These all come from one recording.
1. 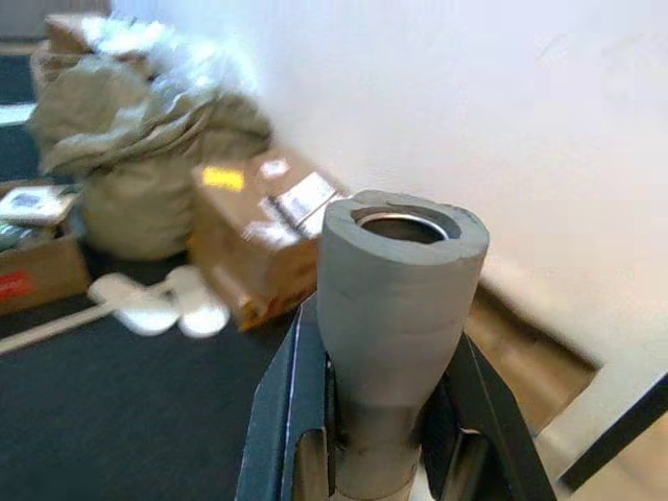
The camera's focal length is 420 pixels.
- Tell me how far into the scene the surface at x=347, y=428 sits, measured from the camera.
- 3.1 inches
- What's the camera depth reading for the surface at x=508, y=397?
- 2.8 inches
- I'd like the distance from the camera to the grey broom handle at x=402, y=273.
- 2.3 inches
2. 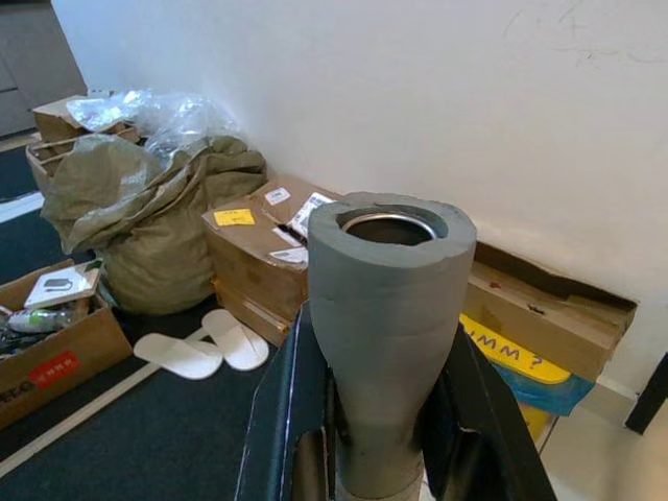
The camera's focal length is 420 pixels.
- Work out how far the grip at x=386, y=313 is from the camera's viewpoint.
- 2.4 inches
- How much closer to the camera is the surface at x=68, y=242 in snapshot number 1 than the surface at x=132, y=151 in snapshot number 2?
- 6.2 inches
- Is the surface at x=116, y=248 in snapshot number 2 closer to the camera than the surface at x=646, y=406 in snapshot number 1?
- nope
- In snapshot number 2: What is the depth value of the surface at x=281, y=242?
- 40.9 inches
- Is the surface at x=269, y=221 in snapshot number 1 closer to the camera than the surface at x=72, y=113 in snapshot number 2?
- yep
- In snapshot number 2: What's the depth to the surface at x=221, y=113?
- 50.0 inches
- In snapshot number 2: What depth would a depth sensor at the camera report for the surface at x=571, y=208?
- 29.5 inches
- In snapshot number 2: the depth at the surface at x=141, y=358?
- 43.9 inches
